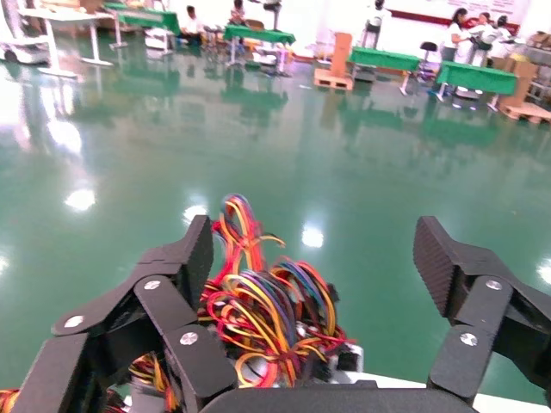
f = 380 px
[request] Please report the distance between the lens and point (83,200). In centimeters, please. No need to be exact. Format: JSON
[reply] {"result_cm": 227}
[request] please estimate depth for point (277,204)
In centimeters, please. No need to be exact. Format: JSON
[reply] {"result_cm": 250}
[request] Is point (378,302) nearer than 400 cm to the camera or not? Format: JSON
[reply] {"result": true}
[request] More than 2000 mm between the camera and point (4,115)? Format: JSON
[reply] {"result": true}
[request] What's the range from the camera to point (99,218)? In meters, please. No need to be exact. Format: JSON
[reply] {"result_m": 2.13}
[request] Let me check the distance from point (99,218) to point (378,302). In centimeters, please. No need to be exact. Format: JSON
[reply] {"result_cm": 158}
